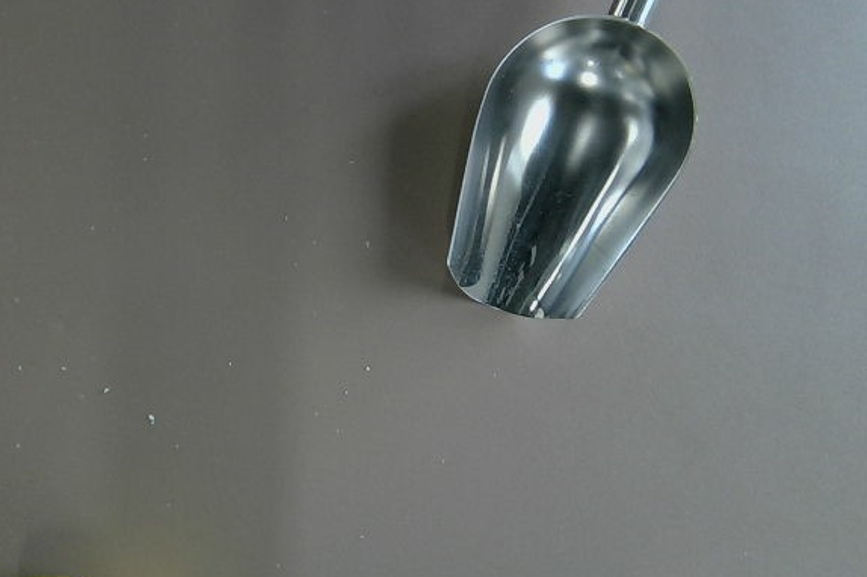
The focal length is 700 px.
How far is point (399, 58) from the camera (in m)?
0.355
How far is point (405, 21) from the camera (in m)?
0.354
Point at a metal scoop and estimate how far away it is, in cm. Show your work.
Pixel: (586, 118)
Edge pixels: (507, 57), (693, 109)
Apparent size = √((693 - 507)² + (109 - 57)²) = 193 px
Actual size ≈ 8.6 cm
Depth = focal length × actual size / apparent size = 700 × 8.6 / 193 = 31.2 cm
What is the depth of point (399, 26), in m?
0.354
